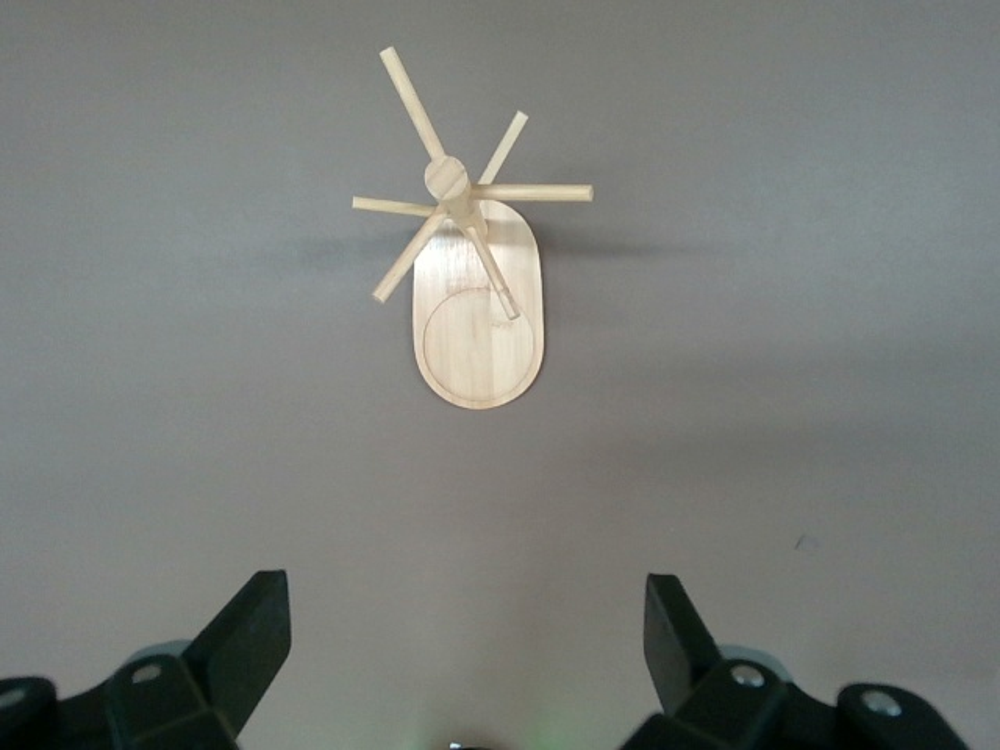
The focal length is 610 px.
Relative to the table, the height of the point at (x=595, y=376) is 0.000 m.
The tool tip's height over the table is 0.495 m.
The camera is 0.649 m above the table.
